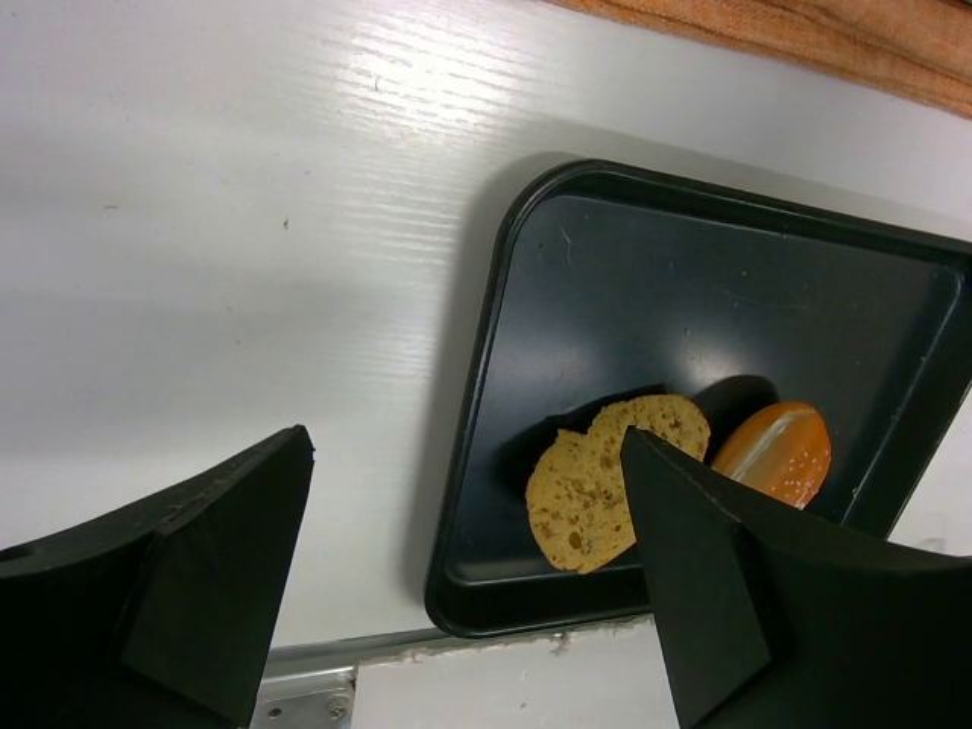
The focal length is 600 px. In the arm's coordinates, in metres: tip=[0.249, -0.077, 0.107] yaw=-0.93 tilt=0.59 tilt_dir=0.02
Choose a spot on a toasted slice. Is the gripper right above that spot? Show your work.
Toasted slice: pixel (579, 512)
Where the gripper would land: (379, 316)
Offset right in the picture ≈ 0.081 m
Offset up in the picture ≈ -0.098 m
Picture right, in the arm's axes = (cos(yaw), sin(yaw)) = (cos(-0.93), sin(-0.93)) = (0.598, -0.802)
Picture up, in the arm's axes = (-sin(yaw), cos(yaw)) = (0.802, 0.598)
Move = offset right · picture right + offset up · picture up = 0.081 · (0.598, -0.802) + (-0.098) · (0.802, 0.598) = (-0.030, -0.124) m
Goal = tip + move = (0.249, -0.077) + (-0.030, -0.124) = (0.219, -0.201) m
Distance to move = √((-0.030)² + (-0.124)²) = 0.128 m
Lined up (within 0.02 m)? 0.128 ≥ 0.02, so no
